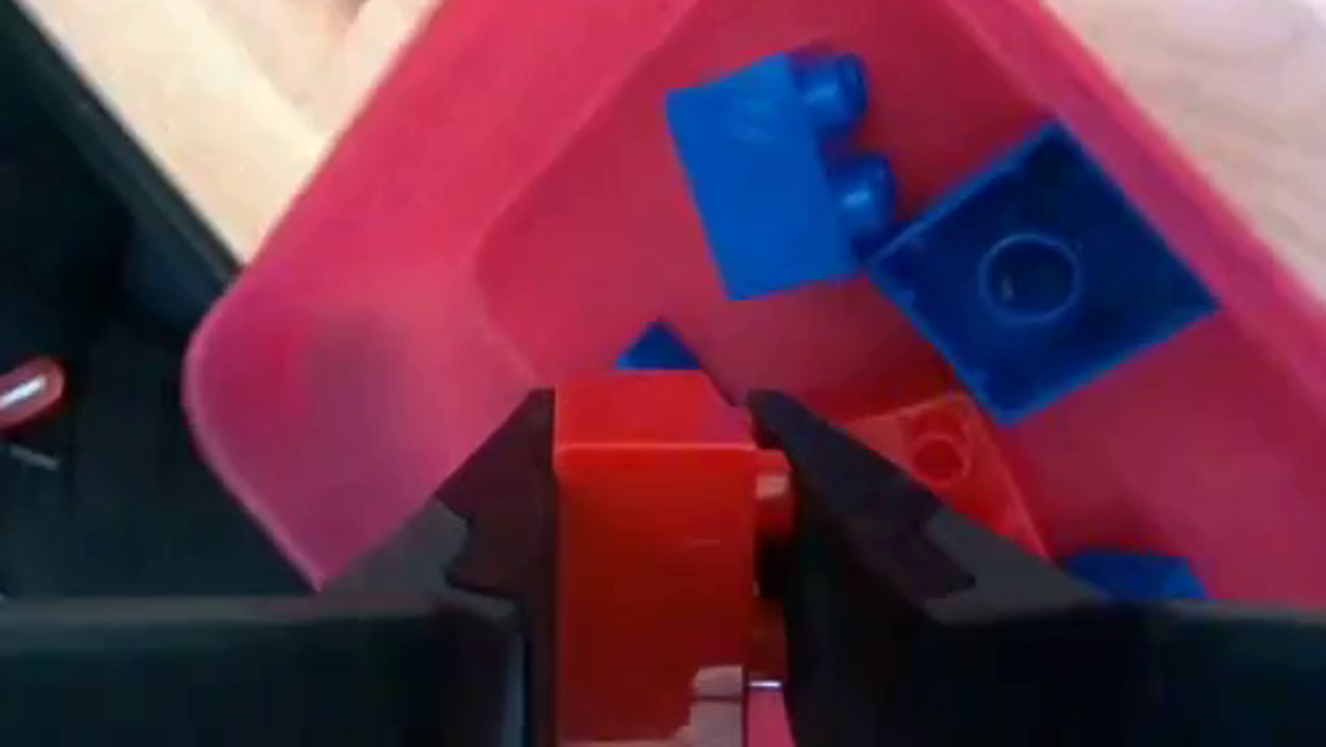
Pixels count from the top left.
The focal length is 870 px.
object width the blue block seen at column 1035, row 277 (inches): 1.2
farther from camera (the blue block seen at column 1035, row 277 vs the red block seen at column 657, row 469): blue block
